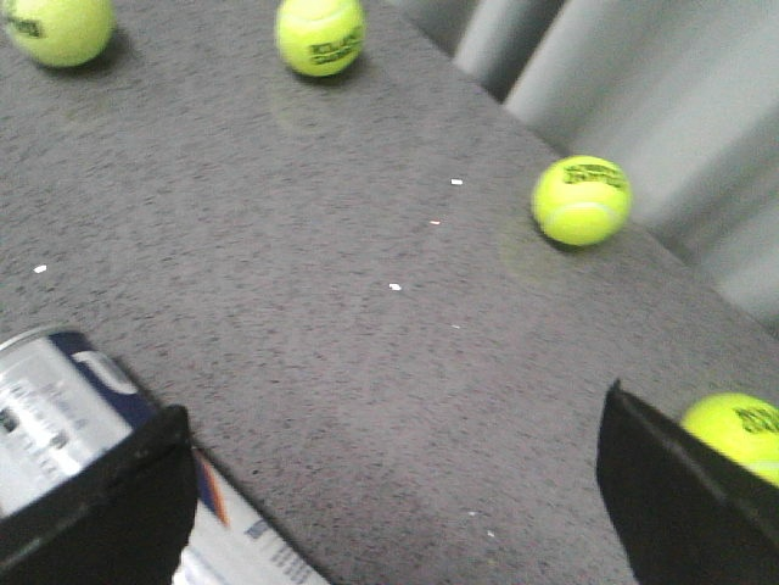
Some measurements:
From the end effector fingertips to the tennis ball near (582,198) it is 34.1 cm.
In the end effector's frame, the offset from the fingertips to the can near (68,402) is 14.9 cm left, 8.0 cm down and 14.4 cm forward.
